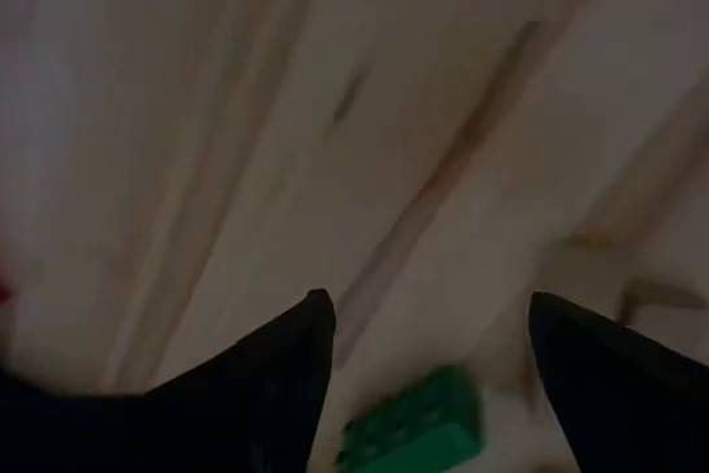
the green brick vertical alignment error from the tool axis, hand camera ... down by 6.9 cm
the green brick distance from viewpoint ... 16.0 cm
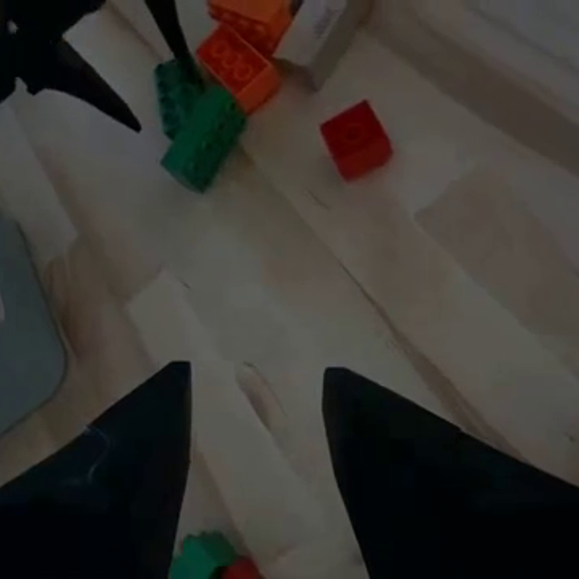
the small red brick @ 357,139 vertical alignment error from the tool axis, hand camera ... up by 3.3 cm
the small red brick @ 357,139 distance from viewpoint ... 30.1 cm
